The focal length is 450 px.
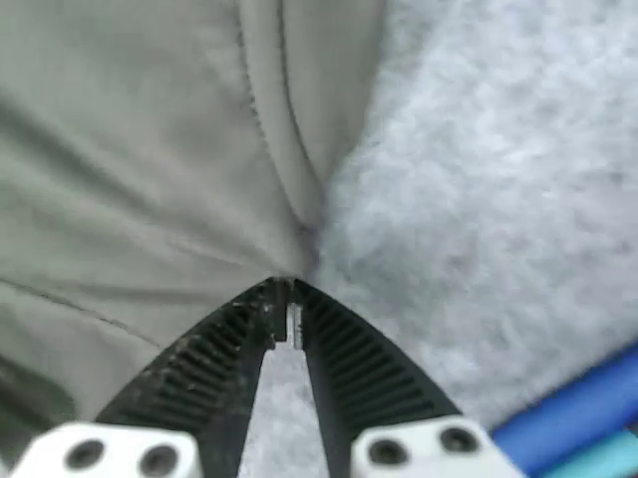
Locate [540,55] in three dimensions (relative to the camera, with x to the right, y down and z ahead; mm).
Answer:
(50, -39, 99)

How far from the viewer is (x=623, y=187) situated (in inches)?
4.43

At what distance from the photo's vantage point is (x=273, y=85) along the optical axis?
0.104m

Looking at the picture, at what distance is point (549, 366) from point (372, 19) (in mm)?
117

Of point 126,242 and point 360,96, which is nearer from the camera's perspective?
point 360,96

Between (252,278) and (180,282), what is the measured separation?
21 millimetres

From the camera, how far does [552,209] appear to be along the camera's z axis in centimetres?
11.7

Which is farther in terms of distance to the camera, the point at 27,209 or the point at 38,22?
the point at 27,209

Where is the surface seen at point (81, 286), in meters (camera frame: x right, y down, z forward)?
(-0.069, 0.016, 0.135)

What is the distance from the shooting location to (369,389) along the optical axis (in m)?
0.091

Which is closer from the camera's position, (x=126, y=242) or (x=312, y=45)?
(x=312, y=45)

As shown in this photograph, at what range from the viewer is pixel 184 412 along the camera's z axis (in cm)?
8.3

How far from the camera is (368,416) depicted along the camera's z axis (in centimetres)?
8.4

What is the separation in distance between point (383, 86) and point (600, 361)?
110mm

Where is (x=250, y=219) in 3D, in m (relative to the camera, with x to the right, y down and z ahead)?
(-0.017, -0.004, 0.120)

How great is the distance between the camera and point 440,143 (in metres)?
0.110

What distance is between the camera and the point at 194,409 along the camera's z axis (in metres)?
0.084

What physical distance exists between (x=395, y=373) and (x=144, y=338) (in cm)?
8.6

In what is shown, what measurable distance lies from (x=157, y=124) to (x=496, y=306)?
4.16 inches

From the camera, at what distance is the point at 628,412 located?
0.132 m
